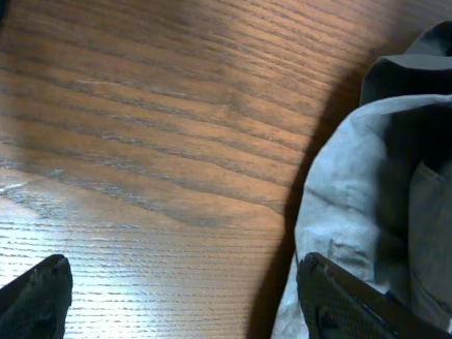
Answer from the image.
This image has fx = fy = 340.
Prompt: The gripper tips — how far from the grey cloth seen at x=407, y=184 in inches?
Response: 7.2 in

